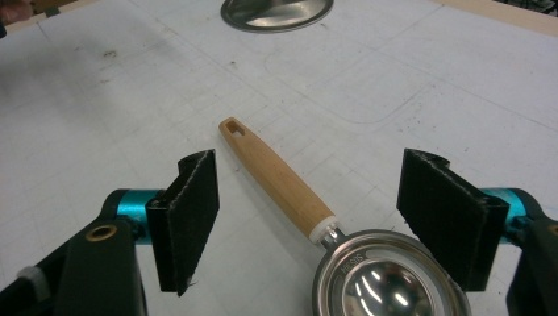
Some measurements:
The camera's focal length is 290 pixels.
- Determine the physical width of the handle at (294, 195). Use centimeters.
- 2cm.
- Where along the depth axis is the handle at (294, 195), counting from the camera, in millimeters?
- 171mm.
